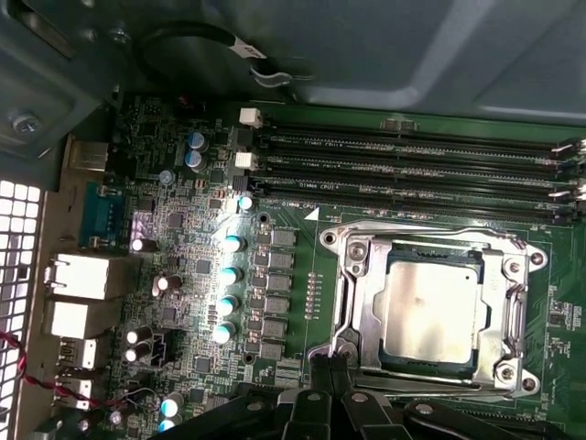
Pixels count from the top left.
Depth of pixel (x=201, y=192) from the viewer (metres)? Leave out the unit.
0.177

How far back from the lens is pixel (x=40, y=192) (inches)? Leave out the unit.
5.6

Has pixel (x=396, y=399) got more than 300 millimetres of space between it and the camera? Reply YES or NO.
NO

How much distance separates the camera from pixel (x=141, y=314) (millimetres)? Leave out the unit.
176

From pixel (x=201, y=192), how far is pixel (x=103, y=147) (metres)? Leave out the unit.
0.047

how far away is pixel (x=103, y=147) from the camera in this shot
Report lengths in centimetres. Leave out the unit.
15.6

